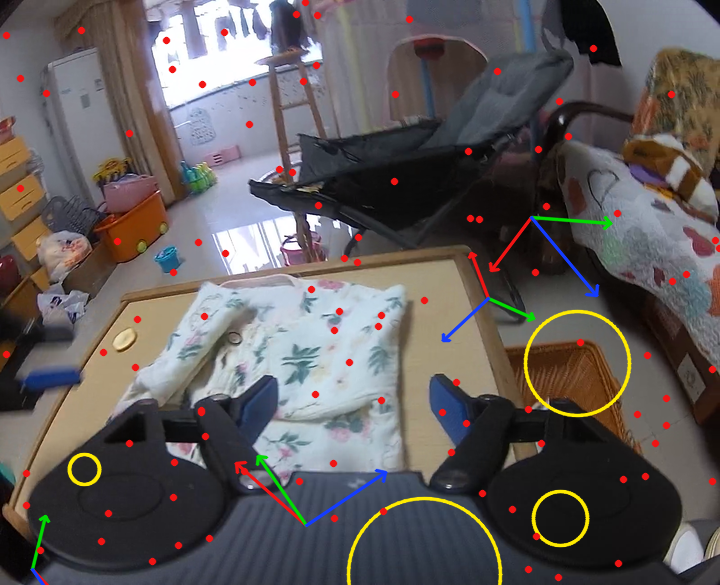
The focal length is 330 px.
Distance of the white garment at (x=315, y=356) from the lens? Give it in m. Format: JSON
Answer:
{"answer_m": 0.268}
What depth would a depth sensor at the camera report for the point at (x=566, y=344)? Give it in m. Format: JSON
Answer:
{"answer_m": 0.558}
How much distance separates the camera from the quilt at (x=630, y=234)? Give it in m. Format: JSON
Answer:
{"answer_m": 0.549}
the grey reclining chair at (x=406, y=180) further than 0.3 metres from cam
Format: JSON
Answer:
{"answer": true}
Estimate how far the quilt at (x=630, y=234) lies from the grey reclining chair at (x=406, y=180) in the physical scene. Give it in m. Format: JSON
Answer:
{"answer_m": 0.533}
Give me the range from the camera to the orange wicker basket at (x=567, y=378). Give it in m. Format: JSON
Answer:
{"answer_m": 0.584}
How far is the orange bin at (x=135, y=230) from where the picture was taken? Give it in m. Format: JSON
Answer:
{"answer_m": 1.801}
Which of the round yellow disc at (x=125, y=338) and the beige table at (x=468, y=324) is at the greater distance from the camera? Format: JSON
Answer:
{"answer": "round yellow disc"}
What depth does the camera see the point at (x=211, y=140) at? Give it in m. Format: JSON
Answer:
{"answer_m": 3.638}
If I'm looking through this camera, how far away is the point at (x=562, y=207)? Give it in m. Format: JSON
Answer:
{"answer_m": 0.881}
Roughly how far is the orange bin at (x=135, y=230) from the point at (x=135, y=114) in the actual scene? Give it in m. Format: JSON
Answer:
{"answer_m": 1.206}
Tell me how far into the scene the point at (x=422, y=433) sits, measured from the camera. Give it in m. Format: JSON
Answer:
{"answer_m": 0.202}
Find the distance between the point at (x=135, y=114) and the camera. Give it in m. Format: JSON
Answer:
{"answer_m": 2.034}
